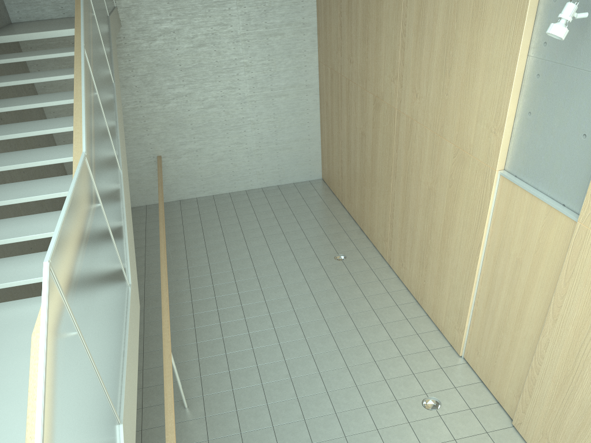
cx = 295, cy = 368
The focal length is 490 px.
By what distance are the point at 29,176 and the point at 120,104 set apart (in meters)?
2.11

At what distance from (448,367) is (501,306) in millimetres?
1039

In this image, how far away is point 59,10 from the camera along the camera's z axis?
290 inches

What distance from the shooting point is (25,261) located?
416 cm

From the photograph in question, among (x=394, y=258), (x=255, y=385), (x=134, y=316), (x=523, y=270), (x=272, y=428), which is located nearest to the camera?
(x=134, y=316)

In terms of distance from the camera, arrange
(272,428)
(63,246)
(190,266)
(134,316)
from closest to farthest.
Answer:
(63,246) → (134,316) → (272,428) → (190,266)

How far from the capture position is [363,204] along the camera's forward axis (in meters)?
7.67

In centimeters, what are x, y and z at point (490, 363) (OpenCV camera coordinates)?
(195, -5, 490)

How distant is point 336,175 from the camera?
28.9 ft

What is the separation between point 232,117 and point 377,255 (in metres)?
3.95

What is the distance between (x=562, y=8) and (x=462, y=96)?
1.24 m

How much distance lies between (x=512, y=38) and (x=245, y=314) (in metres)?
3.97

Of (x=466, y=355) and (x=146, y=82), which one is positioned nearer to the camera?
(x=466, y=355)

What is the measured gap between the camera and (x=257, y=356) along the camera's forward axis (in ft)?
18.8

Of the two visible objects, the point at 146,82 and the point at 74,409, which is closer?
the point at 74,409

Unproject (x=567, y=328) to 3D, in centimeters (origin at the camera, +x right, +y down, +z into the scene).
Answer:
(202, -30, 365)

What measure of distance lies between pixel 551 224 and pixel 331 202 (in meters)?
5.76

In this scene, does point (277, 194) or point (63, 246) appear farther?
point (277, 194)

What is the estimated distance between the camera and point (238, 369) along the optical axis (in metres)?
5.56

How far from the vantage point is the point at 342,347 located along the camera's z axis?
5731mm

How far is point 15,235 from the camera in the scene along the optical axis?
13.8ft

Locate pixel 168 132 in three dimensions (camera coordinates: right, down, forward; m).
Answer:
(-2.26, -4.20, 8.72)

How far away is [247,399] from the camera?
5.18 m
